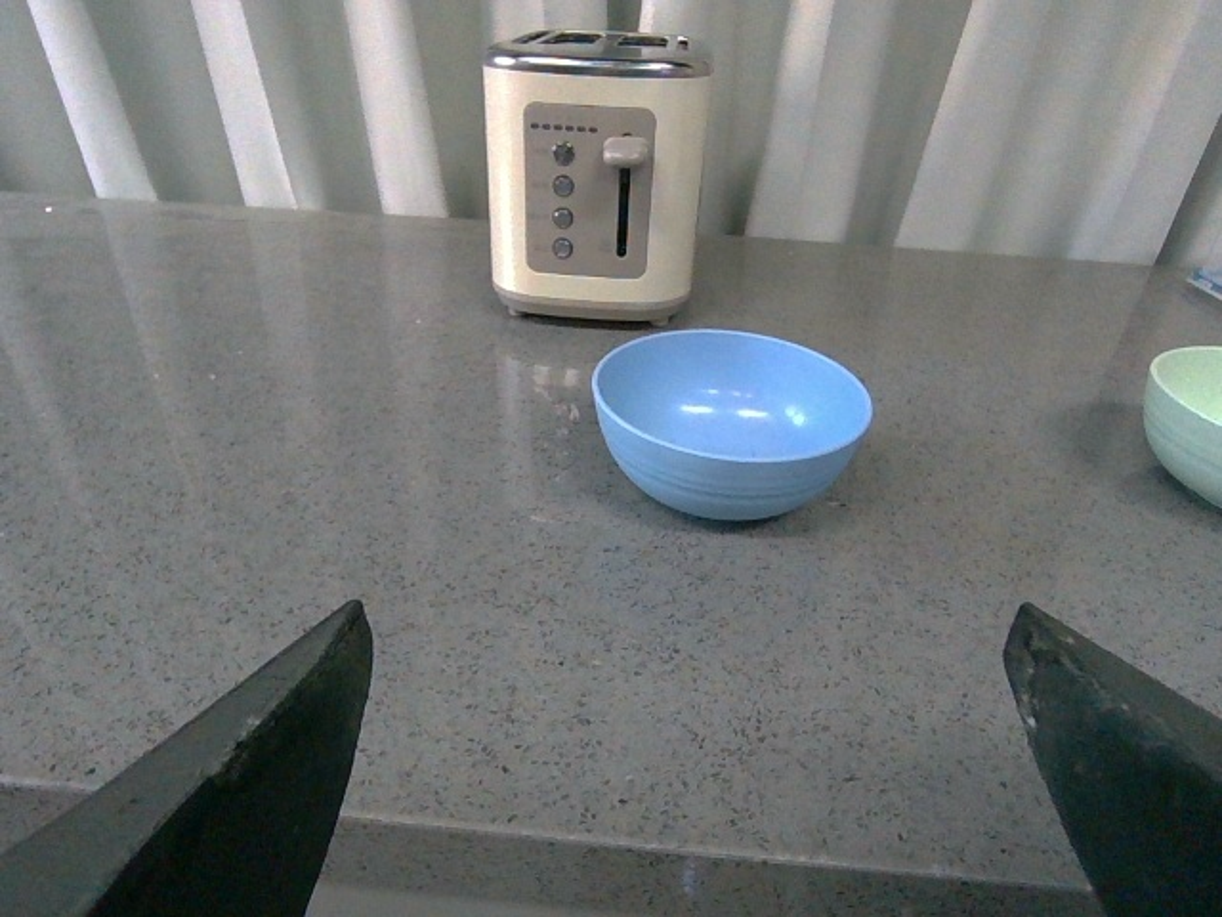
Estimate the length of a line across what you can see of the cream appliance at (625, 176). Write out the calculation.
True size ≈ 14.1 cm
Edges: (489, 166), (699, 182)
Size in pixels = √((699 - 489)² + (182 - 166)²) = 211 px
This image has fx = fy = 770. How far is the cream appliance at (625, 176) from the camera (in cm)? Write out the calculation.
Distance = focal length · true size / size in pixels = 770 · 14.1 / 211 = 51.5 cm
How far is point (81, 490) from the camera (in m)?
0.38
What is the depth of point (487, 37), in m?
0.73
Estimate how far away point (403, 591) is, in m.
0.32
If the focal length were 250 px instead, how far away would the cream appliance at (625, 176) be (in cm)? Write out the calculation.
Distance = focal length · true size / size in pixels = 250 · 14.1 / 211 = 16.7 cm
